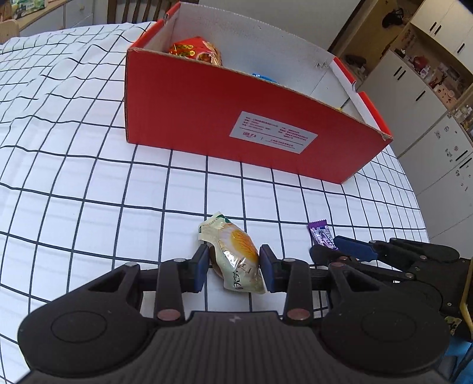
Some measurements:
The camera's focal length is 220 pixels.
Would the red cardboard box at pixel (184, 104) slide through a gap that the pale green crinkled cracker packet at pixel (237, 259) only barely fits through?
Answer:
No
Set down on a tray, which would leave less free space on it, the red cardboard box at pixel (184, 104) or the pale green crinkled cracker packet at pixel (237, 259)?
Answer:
The red cardboard box
